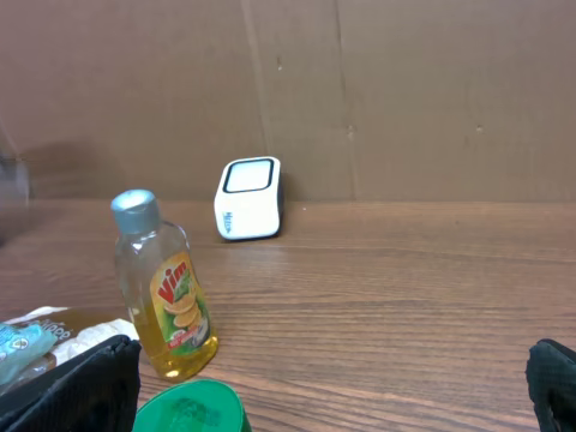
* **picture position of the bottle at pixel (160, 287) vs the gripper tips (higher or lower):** Higher
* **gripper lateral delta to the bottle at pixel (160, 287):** Left by 14.3cm
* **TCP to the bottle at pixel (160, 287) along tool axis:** 17.9cm
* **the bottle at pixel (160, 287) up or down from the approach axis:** Down
